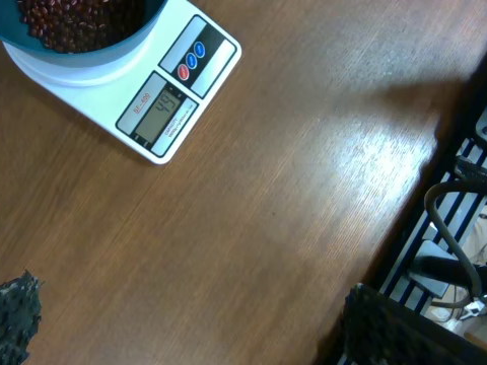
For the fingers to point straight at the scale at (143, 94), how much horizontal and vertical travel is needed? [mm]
Left: 52 mm, then up: 9 mm
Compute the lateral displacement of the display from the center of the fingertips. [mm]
Left: 37 mm
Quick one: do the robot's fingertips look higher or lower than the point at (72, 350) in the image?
Higher
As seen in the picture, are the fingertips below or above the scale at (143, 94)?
Below
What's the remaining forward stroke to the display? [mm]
About 248 mm
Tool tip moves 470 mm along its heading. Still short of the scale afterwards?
No
